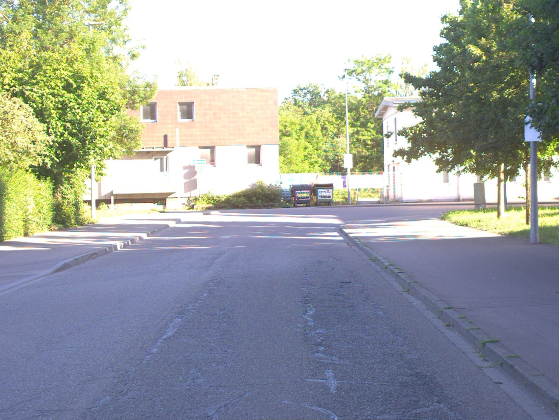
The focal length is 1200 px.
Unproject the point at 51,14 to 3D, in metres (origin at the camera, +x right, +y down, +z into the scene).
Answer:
(-10.49, -8.92, 55.11)

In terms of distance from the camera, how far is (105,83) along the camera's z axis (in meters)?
44.9

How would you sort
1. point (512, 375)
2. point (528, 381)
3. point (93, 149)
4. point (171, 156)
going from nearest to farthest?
point (528, 381), point (512, 375), point (93, 149), point (171, 156)

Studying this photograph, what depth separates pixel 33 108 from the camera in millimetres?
37143

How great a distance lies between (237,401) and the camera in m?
8.73

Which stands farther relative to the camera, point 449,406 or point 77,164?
point 77,164

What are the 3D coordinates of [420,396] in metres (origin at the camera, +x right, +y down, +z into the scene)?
(1.06, 1.40, 9.03)

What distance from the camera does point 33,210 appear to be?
121ft

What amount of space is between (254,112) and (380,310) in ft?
201

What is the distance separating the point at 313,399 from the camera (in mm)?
8822

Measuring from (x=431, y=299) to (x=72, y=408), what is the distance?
325 inches

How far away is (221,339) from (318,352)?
1.42m

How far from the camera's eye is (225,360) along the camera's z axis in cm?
1085

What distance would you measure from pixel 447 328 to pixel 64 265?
13.2 m

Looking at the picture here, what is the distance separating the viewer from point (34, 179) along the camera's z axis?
1473 inches

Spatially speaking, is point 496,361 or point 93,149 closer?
point 496,361

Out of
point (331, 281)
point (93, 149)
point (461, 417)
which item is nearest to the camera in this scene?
point (461, 417)

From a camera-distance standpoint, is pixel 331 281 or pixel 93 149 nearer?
pixel 331 281

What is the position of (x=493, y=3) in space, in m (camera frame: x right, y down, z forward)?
(6.23, -5.97, 34.73)

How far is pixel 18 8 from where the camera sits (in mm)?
53355

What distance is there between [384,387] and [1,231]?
25.4m

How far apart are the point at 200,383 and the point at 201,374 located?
414 millimetres

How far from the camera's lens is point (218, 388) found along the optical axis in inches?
369
